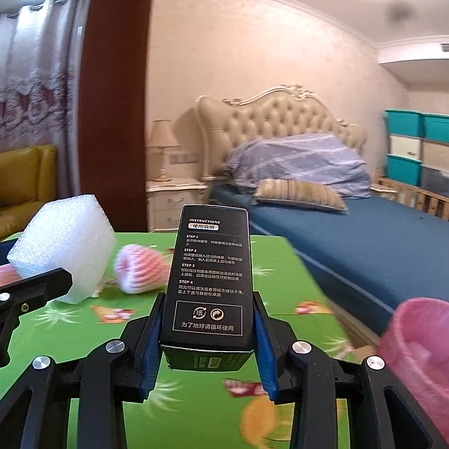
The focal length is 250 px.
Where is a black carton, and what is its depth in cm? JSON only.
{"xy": [207, 323], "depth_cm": 9.6}
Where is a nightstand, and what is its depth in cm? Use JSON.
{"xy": [166, 197], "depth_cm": 179.2}
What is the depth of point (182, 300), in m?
0.103
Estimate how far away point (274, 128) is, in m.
2.088
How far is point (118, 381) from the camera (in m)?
0.065
